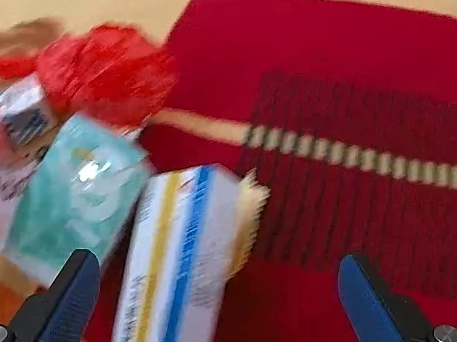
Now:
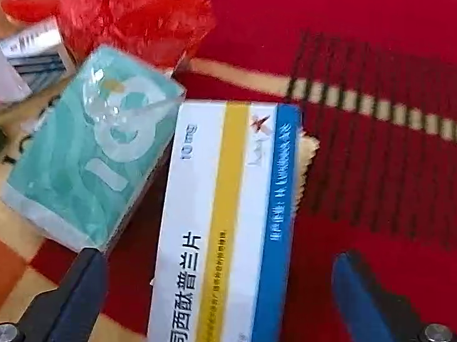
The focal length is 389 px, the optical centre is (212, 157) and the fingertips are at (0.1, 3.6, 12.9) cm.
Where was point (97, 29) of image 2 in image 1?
[71, 91]
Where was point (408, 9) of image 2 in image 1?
[371, 40]
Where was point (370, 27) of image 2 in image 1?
[331, 64]
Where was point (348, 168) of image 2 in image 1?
[300, 213]
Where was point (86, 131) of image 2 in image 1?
[63, 196]
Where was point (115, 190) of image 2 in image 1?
[91, 245]
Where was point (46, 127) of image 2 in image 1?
[31, 189]
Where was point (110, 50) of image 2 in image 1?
[80, 120]
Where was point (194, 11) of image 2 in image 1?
[157, 69]
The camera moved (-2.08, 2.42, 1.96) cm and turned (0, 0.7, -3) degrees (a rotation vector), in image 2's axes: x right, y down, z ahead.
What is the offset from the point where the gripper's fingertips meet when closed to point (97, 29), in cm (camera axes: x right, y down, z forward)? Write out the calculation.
Match in image 1: (71, 91)
Lens distortion: too large to triangulate
Estimated depth ≈ 18.5 cm
Right of the camera ≈ -5.9 cm
Down from the camera ≈ -6.5 cm
From the fingertips = (right, down, depth) − fingertips = (-5.9, -6.5, 18.5) − (0.1, 3.6, 12.9) = (-6.0, -10.1, 5.6) cm
If I closed now, would that point be between the fingertips? no
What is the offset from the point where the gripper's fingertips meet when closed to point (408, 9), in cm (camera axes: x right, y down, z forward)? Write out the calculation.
Match in image 1: (371, 40)
Lens distortion: too large to triangulate
Estimated depth ≈ 21.3 cm
Right of the camera ≈ 12.5 cm
Down from the camera ≈ -9.5 cm
From the fingertips = (right, down, depth) − fingertips = (12.5, -9.5, 21.3) − (0.1, 3.6, 12.9) = (12.4, -13.1, 8.4) cm
If I closed now, would that point be between the fingertips? no
